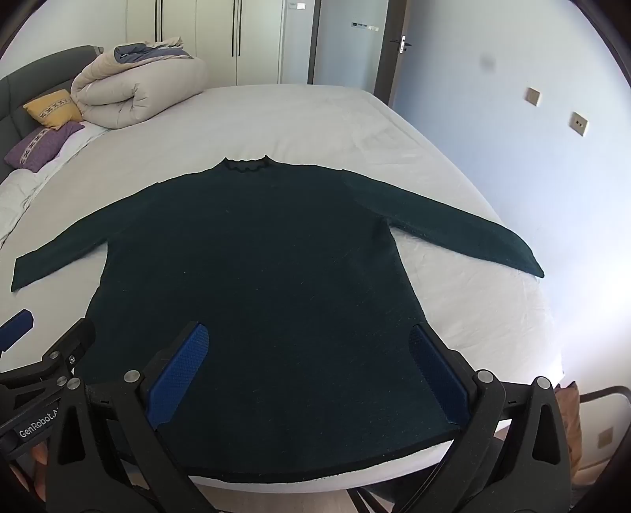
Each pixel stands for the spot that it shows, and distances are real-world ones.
Between the point at x=252, y=59 and the point at x=491, y=111, the distance is 2.71 meters.
When the point at x=480, y=125 and the point at x=422, y=85 are compared by distance to the camera, the closer is the point at x=480, y=125.
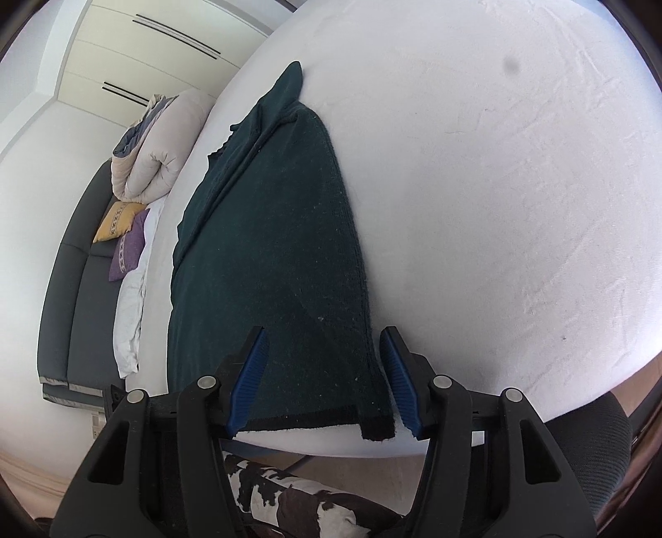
Between the point at x=197, y=155 and the point at x=139, y=109, the distance is 2.95 meters.
When the point at x=145, y=130 and the point at x=139, y=109 are compared by distance to the camera, the closer is the point at x=145, y=130.
